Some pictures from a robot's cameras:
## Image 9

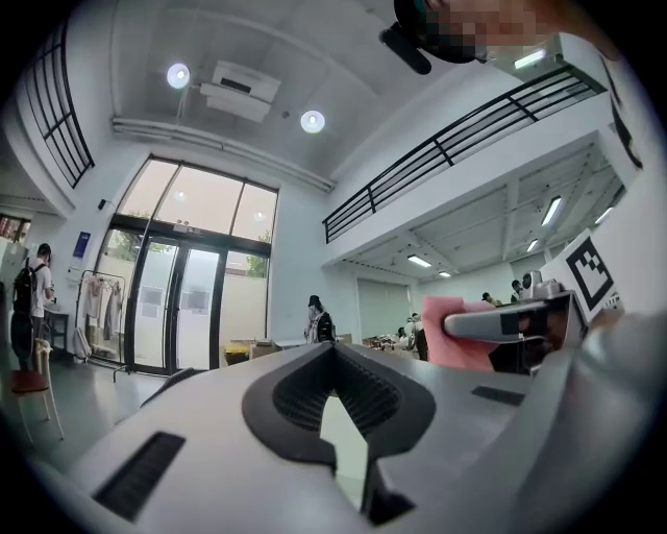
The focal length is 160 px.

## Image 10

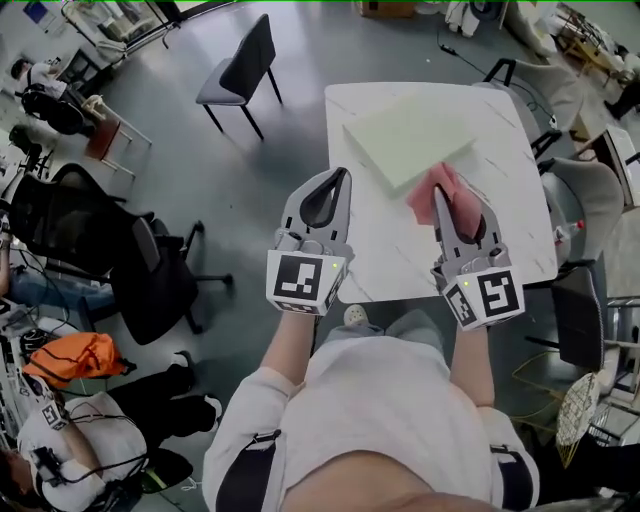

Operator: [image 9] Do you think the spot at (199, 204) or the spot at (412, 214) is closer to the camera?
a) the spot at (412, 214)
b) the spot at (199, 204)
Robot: a)
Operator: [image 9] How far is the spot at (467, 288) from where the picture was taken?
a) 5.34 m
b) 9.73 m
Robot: a)
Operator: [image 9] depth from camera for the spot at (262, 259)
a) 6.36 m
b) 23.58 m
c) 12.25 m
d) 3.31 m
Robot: d)
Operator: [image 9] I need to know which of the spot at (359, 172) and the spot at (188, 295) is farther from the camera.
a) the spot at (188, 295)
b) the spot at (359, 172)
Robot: b)
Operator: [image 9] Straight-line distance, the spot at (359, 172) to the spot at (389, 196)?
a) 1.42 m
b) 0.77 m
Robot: a)
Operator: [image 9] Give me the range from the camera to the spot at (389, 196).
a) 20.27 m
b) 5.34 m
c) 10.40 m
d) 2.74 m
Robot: d)
